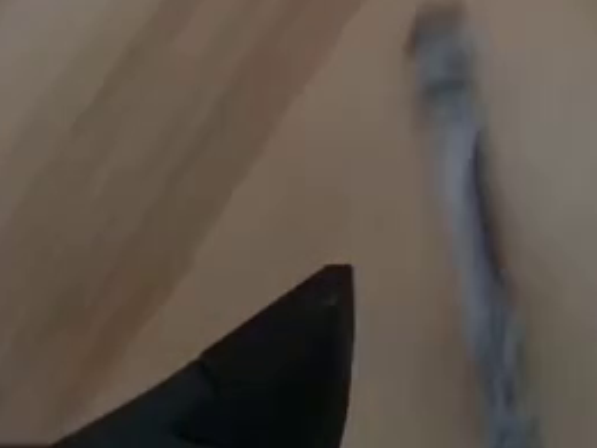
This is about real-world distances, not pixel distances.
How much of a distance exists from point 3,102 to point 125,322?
0.133 feet

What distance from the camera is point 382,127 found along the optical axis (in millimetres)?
123

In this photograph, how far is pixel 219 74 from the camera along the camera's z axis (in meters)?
0.125

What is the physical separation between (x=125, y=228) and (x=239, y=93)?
0.029m

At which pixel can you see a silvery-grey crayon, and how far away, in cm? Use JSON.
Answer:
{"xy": [474, 306], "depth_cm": 12.2}

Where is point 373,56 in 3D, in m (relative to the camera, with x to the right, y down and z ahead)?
(0.013, -0.028, 0.123)

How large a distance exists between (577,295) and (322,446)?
0.057 meters

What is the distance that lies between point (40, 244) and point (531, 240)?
0.080 m

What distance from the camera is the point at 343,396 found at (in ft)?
0.320

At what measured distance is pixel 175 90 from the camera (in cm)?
12.6

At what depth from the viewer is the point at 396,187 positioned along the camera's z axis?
0.123 meters

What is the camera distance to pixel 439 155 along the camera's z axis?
12.2cm

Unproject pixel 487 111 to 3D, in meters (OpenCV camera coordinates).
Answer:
(0.032, -0.019, 0.121)

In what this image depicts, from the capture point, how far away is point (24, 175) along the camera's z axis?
0.128 metres

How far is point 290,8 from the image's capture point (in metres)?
0.124
